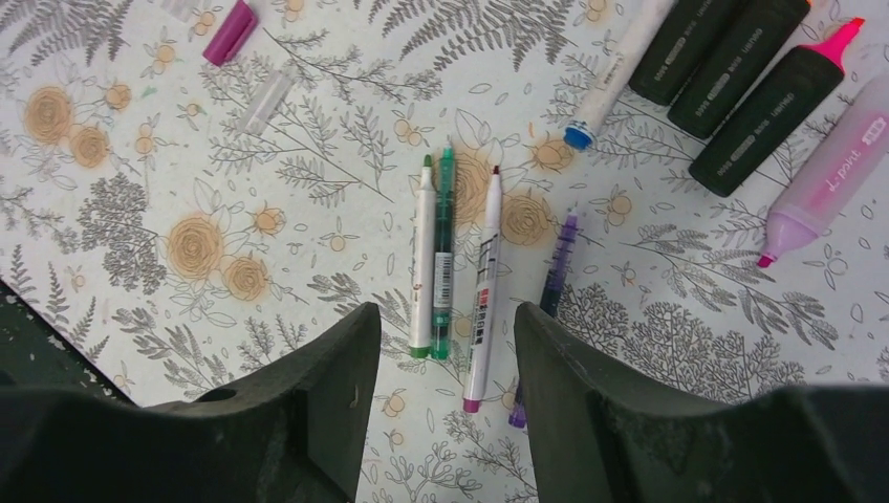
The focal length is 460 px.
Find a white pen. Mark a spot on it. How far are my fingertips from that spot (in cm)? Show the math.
Where the fingertips would meet: pixel (446, 312), depth ~ 14.9 cm
White pen: pixel (489, 250), depth ~ 24.3 cm
Ahead = object depth - fingertip depth = 24.3 - 14.9 = 9.4 cm
Right of the fingertips ~ 2.2 cm
Down from the fingertips ~ -2.1 cm
Total distance = sqrt(ahead**2 + right**2 + down**2) = sqrt(9.4**2 + 2.2**2 + (-2.1)**2) = 9.9 cm
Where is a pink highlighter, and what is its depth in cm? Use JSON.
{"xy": [847, 157], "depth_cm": 20.7}
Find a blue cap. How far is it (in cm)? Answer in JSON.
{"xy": [579, 138], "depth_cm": 23.4}
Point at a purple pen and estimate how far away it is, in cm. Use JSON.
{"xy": [557, 272], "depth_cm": 23.7}
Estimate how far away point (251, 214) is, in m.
0.279
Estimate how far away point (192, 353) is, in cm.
28.6
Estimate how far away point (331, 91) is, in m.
0.270
